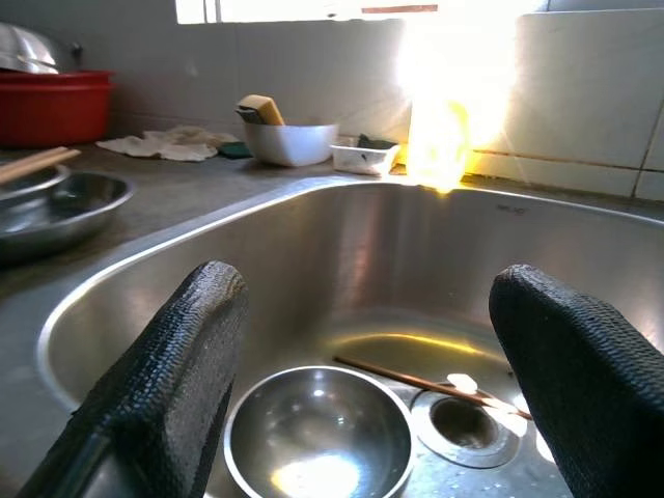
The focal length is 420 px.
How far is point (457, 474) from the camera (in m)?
0.37
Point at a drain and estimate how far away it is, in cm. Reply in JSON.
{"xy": [454, 427], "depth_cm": 41.7}
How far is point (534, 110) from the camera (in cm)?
48.6
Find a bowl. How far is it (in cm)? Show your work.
Position in the image: (286, 145)
Endpoints: (290, 166), (291, 126)
Size in pixels = sqrt((291 - 290)^2 + (166 - 126)^2) = 40 px
Real size ≈ 5.2 cm
Distance from the camera = focal length * real size / size in pixels = 420 * 5.2 / 40 = 54.6 cm
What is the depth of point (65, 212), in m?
0.32
